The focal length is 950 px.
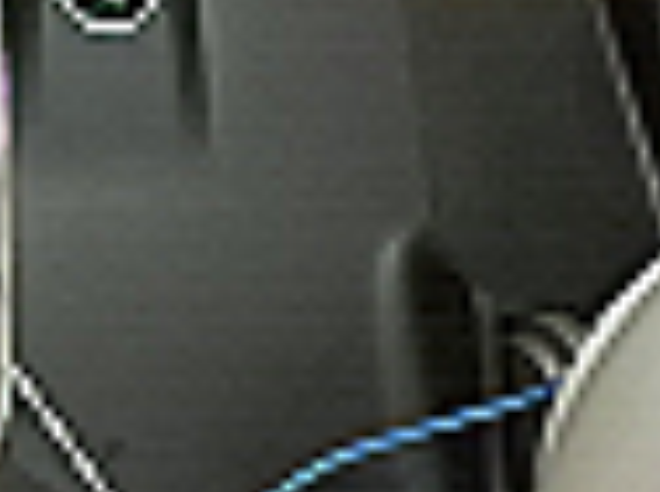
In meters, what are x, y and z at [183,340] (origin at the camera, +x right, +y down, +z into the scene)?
(-0.069, 0.045, 0.452)

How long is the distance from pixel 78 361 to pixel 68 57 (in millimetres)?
153

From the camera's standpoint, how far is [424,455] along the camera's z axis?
1.506ft

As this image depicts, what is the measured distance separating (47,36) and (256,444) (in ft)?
0.74

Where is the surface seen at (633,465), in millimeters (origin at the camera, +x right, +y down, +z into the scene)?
(52, 38, 161)

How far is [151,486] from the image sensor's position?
426 mm

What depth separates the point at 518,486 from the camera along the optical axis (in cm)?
44.1

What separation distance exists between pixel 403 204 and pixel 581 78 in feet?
0.68

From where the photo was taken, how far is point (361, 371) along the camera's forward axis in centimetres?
47.2

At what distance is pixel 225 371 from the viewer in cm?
45.3

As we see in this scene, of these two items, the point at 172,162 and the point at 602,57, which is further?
the point at 602,57

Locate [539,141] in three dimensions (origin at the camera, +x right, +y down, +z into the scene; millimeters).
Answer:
(135, -68, 609)

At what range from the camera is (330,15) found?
0.53 m

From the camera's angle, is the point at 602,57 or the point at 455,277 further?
the point at 602,57

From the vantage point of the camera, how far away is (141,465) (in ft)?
1.40

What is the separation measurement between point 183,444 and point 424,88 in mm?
275

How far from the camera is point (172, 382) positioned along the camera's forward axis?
44.4 cm

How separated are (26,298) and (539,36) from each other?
0.39 metres

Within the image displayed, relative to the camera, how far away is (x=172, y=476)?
1.412 ft

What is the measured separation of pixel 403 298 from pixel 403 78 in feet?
0.43
